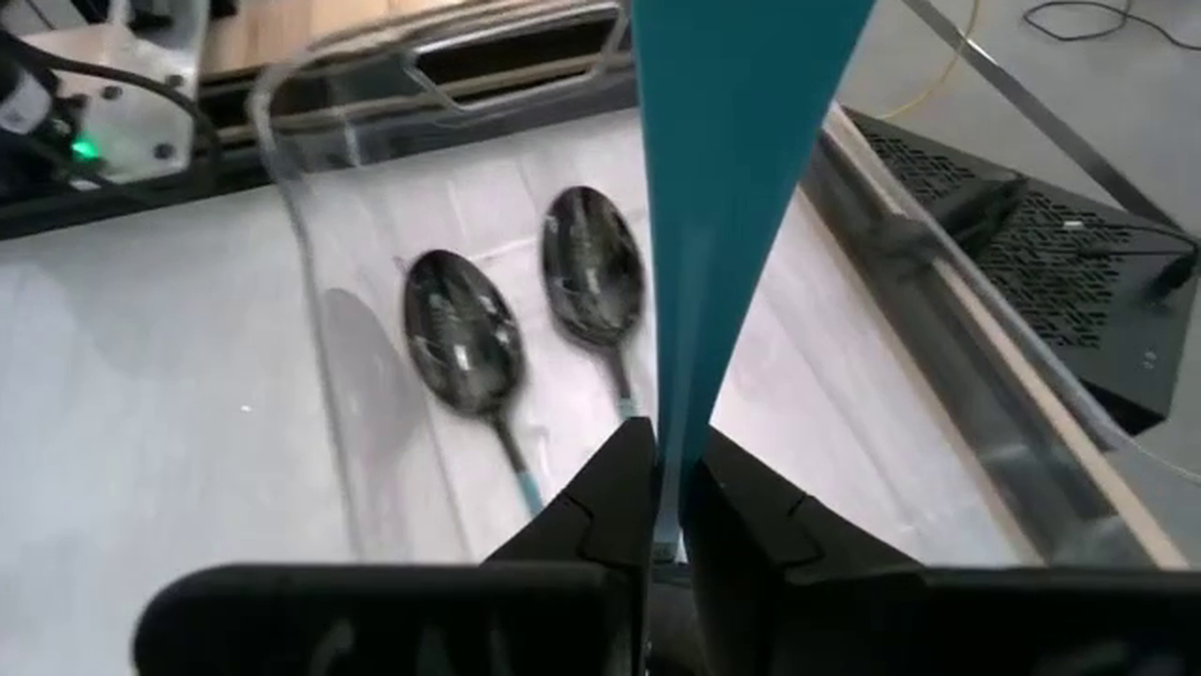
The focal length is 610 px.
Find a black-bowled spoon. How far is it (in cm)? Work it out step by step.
Position in the image: (460, 325)
Endpoints: (421, 255), (537, 488)
Size in pixels = √((537 - 421)² + (488 - 255)²) = 260 px
Actual size ≈ 9.9 cm
Depth = focal length × actual size / size in pixels = 610 × 9.9 / 260 = 23.2 cm
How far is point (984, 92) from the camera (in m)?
1.603
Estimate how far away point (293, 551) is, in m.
0.211
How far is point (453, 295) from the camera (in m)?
0.229
